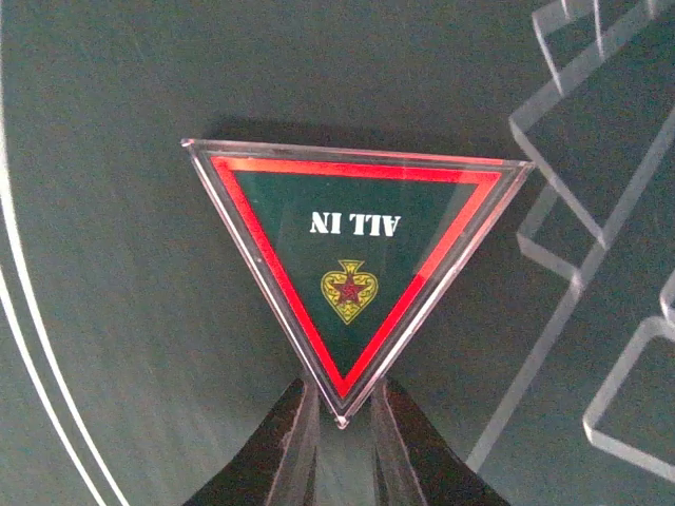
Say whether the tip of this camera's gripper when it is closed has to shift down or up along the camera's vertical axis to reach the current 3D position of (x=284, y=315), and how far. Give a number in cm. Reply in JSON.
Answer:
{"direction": "up", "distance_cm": 2.0}

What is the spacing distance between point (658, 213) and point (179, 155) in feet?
0.355

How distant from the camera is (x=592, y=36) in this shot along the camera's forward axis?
86mm

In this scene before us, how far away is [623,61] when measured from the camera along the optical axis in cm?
8.7

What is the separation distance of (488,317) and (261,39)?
0.080 metres

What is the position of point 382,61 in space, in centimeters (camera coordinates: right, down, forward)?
(1.0, -4.1, 8.6)

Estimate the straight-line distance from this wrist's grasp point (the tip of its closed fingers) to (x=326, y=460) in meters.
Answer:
0.020

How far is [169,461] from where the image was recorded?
10.2 centimetres

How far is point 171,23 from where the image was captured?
0.277ft

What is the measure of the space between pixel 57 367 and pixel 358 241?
0.077 m

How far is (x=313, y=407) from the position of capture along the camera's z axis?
0.309 feet

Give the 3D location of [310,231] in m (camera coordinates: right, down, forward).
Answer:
(-0.005, -0.005, 0.086)

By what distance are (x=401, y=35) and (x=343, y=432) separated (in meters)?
0.091

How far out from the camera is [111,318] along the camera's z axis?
95mm

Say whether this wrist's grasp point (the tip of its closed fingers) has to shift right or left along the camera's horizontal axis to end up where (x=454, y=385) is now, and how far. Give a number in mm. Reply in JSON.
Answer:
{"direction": "right", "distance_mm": 26}

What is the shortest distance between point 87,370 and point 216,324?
0.034 metres

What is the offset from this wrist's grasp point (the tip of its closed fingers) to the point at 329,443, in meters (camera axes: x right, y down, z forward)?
(-0.004, 0.013, 0.006)

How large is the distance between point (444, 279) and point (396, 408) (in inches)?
1.20

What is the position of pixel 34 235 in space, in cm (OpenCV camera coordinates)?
(-6.7, -0.4, 9.2)

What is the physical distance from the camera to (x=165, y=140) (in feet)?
0.290

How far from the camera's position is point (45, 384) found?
0.098m

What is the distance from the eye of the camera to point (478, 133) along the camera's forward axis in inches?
3.52
